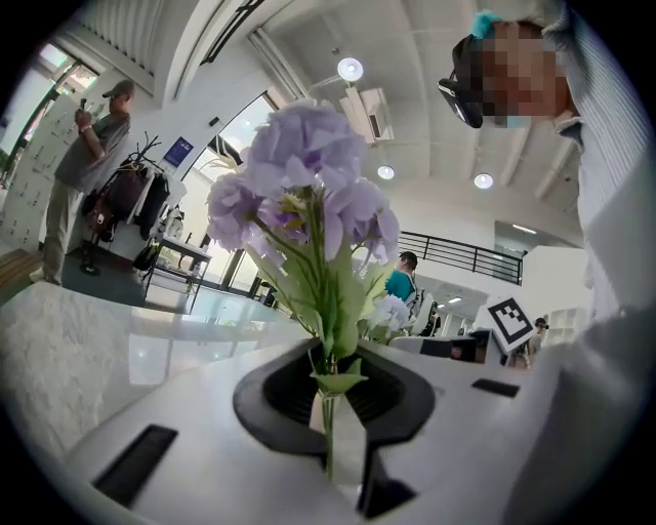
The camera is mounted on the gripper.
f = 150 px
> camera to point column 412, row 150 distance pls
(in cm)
330.5 cm
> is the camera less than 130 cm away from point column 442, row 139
No
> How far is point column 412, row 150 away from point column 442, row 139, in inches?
32.6 in
